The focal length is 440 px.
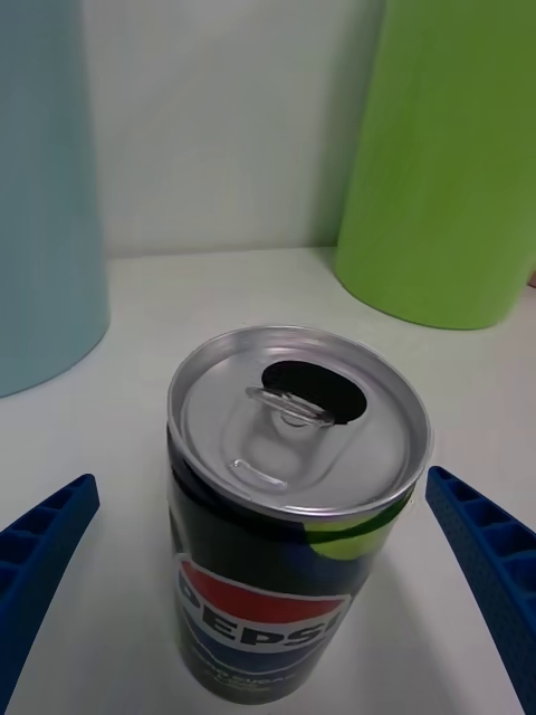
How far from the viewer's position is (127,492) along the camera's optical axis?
7.27 inches

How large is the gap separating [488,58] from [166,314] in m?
0.23

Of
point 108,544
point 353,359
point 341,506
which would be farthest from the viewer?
point 108,544

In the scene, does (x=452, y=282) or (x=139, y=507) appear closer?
(x=139, y=507)

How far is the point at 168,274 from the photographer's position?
33.7 cm

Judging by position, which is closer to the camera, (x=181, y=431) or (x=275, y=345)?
(x=181, y=431)

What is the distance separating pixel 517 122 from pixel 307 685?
0.904 ft

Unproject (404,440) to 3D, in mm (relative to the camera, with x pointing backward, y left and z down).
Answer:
(-86, -27, 16)

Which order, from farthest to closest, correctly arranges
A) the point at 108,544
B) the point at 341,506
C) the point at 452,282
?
the point at 452,282 > the point at 108,544 > the point at 341,506

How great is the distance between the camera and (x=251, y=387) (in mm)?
92

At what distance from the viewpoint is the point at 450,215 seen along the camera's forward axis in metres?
0.27

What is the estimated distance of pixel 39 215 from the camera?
0.602 ft

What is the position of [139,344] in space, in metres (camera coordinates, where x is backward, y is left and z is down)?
(-0.263, 0.076, -0.009)

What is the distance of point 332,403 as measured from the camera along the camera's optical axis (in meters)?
0.09

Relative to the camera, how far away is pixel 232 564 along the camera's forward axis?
0.269ft

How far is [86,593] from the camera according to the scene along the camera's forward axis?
151mm

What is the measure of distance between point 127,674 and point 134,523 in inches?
2.04

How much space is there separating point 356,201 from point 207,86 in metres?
0.13

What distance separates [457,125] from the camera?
0.24m

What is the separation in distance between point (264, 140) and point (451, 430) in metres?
0.24

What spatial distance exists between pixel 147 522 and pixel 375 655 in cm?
9.5

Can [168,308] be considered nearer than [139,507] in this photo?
No

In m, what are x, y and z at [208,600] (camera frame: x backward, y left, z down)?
(-0.096, 0.013, 0.053)
